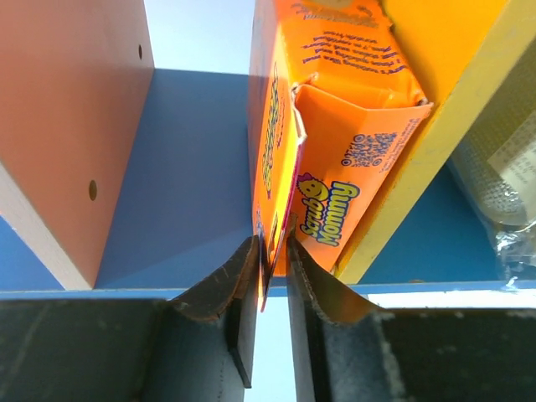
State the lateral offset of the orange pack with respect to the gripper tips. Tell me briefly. Should be 18 millimetres to the right.
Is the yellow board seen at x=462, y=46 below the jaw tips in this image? No.
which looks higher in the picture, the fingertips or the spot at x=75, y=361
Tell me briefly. In the picture, the fingertips appear higher than the spot at x=75, y=361.
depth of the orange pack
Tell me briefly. I'd estimate 88 millimetres.
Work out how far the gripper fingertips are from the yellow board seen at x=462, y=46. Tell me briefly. I estimate 102 millimetres.
